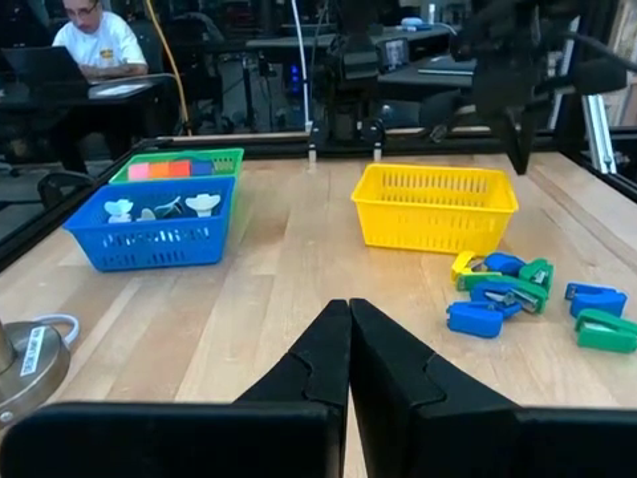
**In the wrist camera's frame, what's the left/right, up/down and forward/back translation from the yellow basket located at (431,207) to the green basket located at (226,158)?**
Left by 22.5 centimeters; up by 8.3 centimeters; forward by 18.8 centimeters

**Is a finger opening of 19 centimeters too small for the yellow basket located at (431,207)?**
No

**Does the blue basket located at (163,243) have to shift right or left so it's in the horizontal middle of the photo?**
Right

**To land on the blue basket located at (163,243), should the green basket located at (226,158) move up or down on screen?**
Down

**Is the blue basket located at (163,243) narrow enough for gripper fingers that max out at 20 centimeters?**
Yes

